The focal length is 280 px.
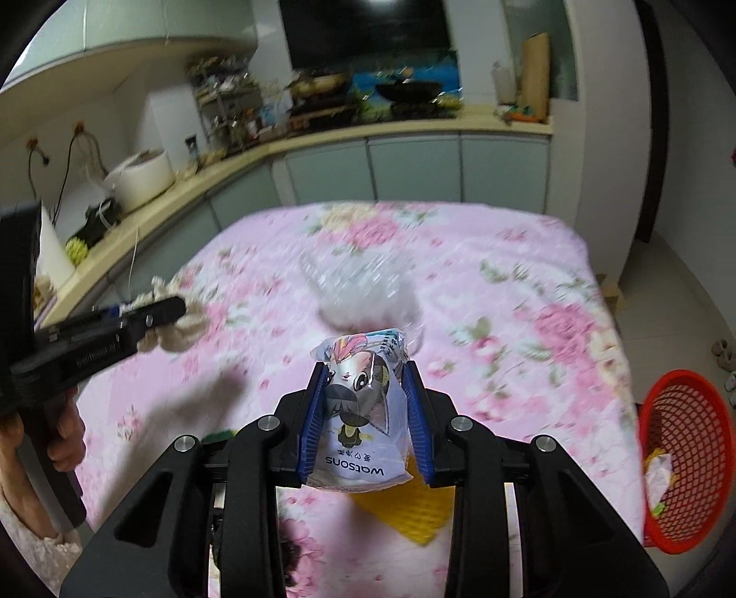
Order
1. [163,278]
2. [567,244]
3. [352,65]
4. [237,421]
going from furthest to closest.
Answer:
[352,65] → [163,278] → [567,244] → [237,421]

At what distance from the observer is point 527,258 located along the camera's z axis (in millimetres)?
312

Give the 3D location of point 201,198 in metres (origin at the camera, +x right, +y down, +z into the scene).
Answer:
(-0.510, -0.321, 0.733)

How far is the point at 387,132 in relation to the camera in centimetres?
94.8

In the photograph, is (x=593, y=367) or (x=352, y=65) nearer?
(x=593, y=367)

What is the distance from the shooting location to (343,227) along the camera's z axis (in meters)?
0.437

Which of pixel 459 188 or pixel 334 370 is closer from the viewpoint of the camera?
pixel 334 370

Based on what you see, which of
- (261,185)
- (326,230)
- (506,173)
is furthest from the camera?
(261,185)

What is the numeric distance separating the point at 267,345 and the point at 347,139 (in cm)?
99.1

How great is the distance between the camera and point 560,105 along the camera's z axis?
0.634 m

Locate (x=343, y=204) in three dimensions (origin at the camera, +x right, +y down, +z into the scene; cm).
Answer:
(-4.0, -18.1, 50.2)

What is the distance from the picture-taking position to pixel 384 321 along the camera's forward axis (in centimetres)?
25.1

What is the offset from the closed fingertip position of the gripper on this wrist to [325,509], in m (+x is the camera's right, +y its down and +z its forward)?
(-0.028, 0.103, 0.023)

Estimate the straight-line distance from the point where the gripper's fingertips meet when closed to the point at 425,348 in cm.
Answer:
12.7

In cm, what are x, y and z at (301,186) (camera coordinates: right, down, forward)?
(-28.1, -51.1, 115.4)

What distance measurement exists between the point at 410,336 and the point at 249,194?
984 mm

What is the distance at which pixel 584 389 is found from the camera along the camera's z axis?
171 mm

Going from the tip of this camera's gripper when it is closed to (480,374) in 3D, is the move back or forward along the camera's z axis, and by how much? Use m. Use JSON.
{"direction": "forward", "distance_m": 0.083}

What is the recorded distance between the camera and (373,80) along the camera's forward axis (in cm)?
120.2

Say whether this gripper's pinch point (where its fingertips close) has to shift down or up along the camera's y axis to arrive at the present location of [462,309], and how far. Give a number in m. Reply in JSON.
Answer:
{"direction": "up", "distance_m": 0.029}

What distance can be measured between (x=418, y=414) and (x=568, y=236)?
415 mm

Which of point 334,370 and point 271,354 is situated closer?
point 334,370

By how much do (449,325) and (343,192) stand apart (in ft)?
3.371

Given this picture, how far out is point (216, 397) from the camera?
0.775 feet

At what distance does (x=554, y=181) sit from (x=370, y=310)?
3.526ft

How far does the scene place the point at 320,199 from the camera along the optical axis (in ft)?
3.895

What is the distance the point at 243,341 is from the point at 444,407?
0.842 ft
